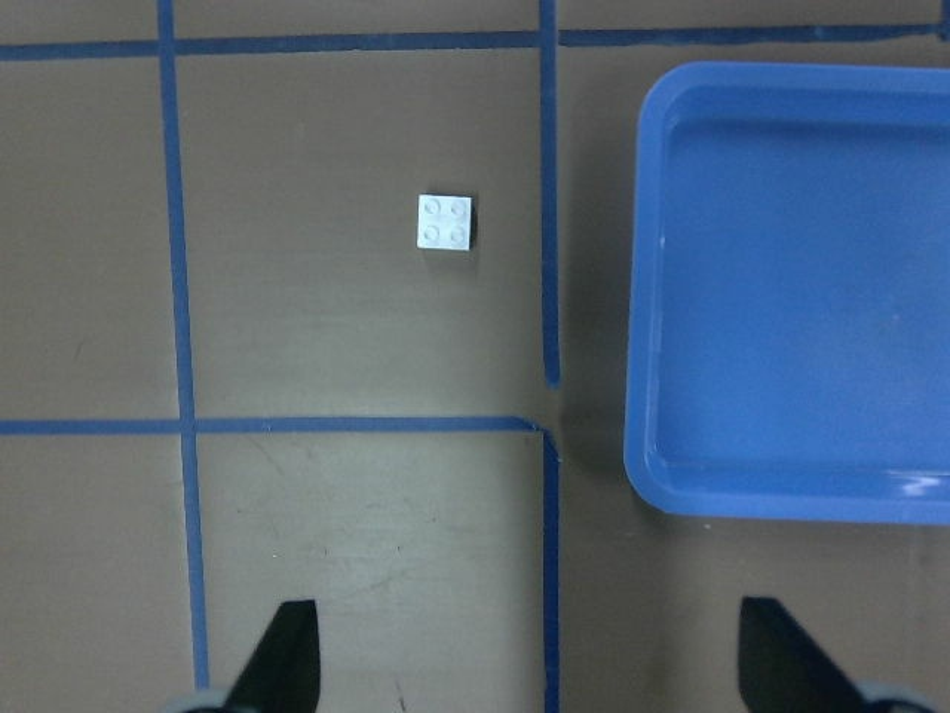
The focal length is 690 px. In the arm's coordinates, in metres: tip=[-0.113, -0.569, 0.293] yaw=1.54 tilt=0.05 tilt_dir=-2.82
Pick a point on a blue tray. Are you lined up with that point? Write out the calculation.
Blue tray: at (790, 352)
Spot straight below the gripper: (509, 416)
Offset right in the image ~ 0.181 m
Offset up in the image ~ 0.038 m
Image right, in the arm's axes = (cos(yaw), sin(yaw)) = (cos(1.54), sin(1.54)) = (0.031, 1.000)
Image up, in the arm's axes = (-sin(yaw), cos(yaw)) = (-1.000, 0.031)
Move = offset right * image right + offset up * image up = 0.181 * (0.031, 1.000) + 0.038 * (-1.000, 0.031) = (-0.032, 0.182) m
New position = tip + move = (-0.113, -0.569) + (-0.032, 0.182) = (-0.145, -0.387) m
Distance to move = sqrt((-0.032)**2 + 0.182**2) = 0.185 m
Lined up (within 0.02 m)? 0.185 >= 0.02, so no
